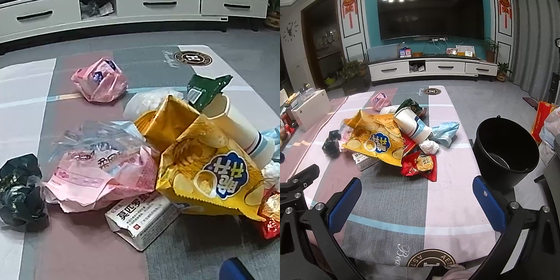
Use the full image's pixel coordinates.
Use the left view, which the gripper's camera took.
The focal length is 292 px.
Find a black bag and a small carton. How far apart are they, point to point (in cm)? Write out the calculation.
Black bag: pixel (19, 195), depth ~ 27.2 cm
Small carton: pixel (142, 223), depth ~ 26.9 cm
Offset in the image plane ~ 12.0 cm
Depth offset = 27.2 - 26.9 = 0.3 cm
Distance = sqrt(offset in the image plane**2 + depth offset**2) = sqrt(12.0**2 + 0.3**2) = 12.0 cm
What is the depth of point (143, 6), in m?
1.680
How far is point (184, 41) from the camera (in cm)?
170.1
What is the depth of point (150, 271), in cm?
25.8
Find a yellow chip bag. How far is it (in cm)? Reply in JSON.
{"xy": [210, 174], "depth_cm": 21.9}
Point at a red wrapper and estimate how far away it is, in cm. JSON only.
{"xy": [279, 216], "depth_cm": 25.4}
